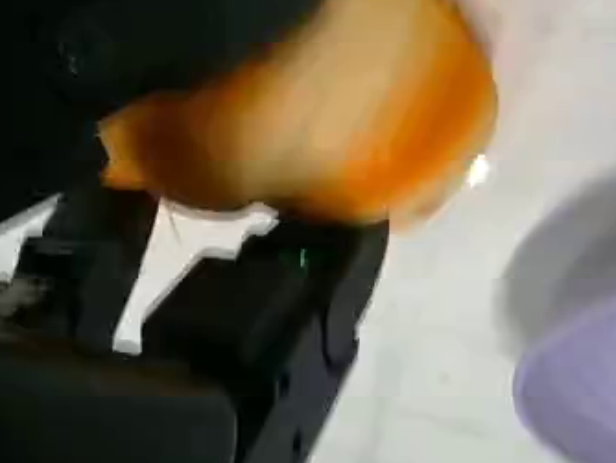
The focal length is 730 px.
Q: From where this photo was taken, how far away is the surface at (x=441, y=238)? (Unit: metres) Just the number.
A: 0.210
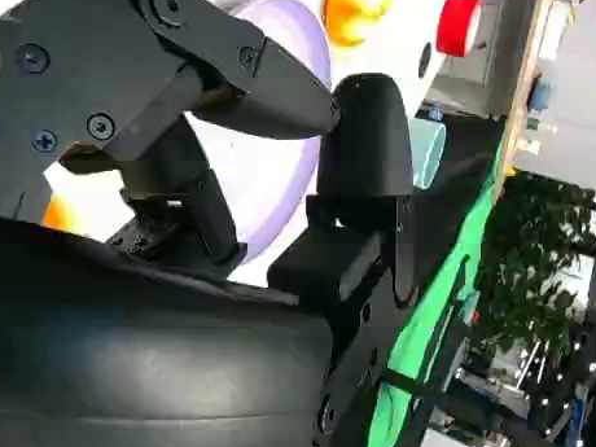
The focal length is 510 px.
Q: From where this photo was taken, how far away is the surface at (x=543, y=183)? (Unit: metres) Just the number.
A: 3.563
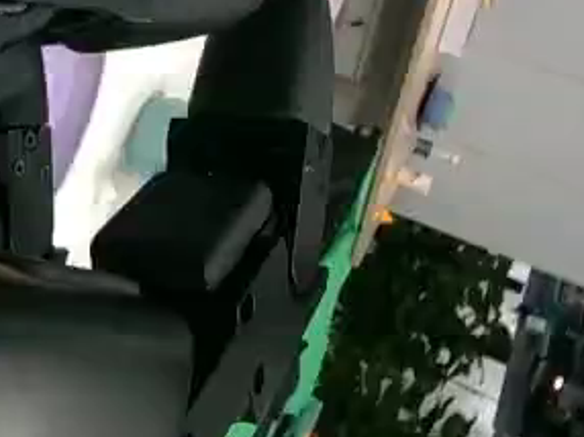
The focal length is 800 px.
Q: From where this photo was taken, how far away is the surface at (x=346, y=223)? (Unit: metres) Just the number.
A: 1.224
